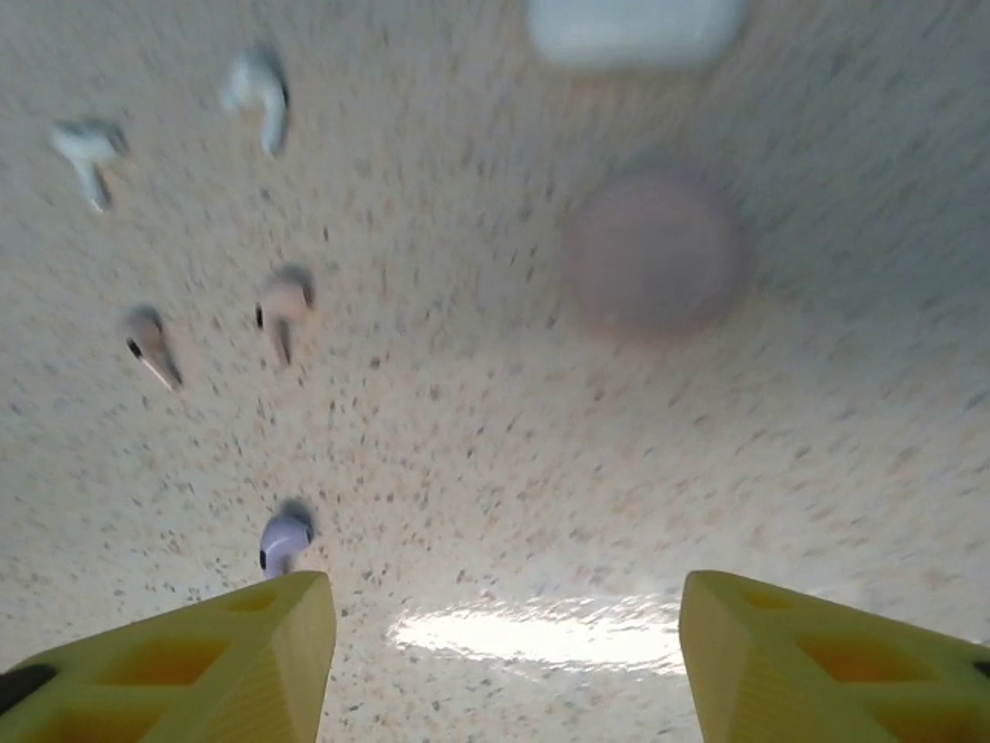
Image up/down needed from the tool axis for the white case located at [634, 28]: up
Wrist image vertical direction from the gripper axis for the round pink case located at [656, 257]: up
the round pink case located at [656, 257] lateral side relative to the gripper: right
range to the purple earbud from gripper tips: 0.145 meters
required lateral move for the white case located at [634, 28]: right
